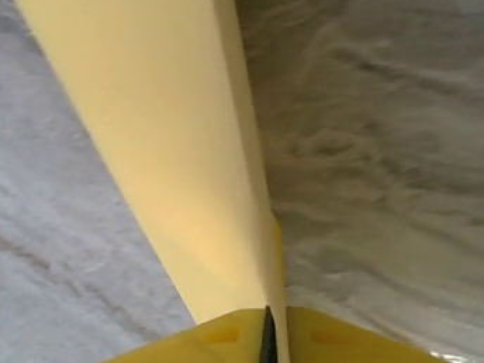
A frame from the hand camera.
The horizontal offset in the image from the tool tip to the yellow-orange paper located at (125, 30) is 3 cm left.
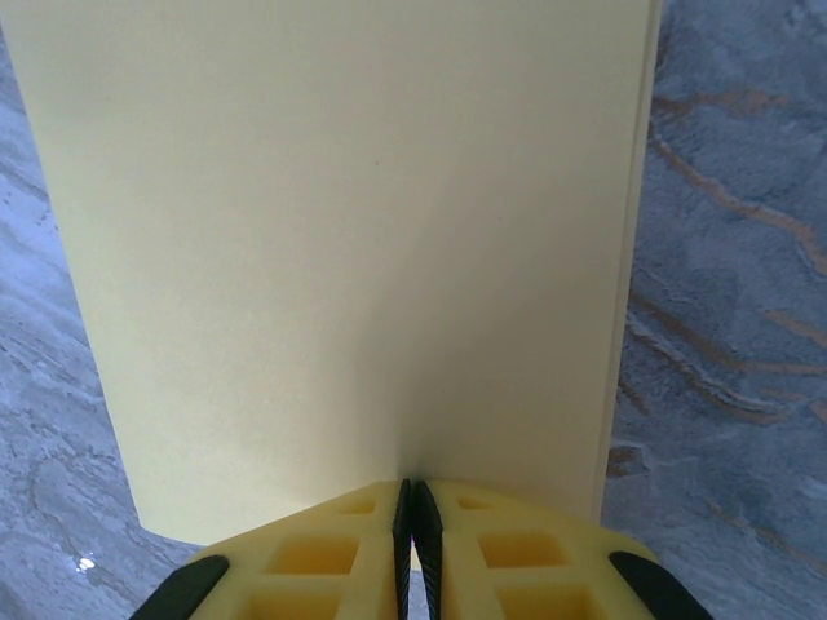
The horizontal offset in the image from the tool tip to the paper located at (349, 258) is 1 cm left.
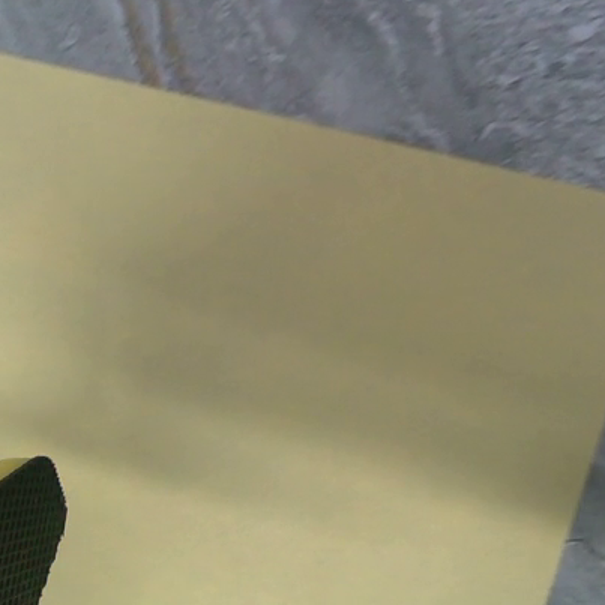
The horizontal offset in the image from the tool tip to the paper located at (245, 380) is 2 cm left.
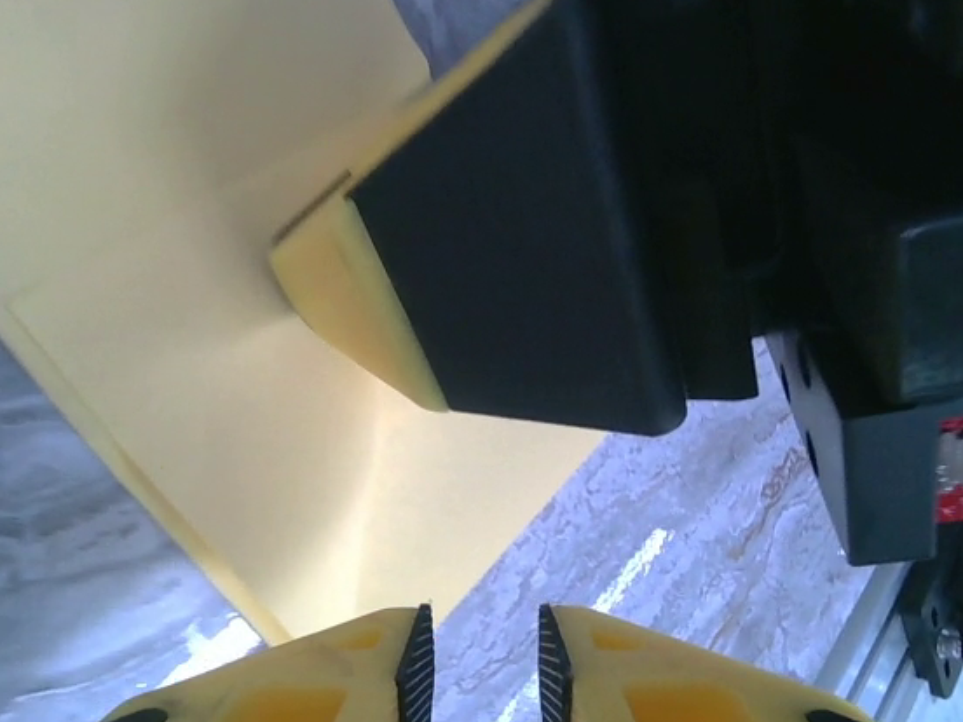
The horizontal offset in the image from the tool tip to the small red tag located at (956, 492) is 5 cm right.
